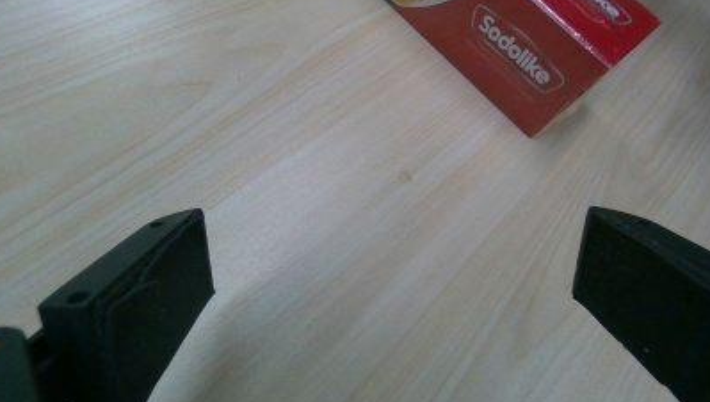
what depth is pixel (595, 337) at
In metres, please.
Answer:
Approx. 0.16 m.
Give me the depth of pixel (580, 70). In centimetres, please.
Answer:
Approx. 17 cm.
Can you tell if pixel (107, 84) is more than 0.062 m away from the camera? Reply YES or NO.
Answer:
YES.
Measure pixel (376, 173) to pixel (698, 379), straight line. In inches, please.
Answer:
Approx. 5 in.
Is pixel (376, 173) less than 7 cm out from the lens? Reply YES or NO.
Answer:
NO.
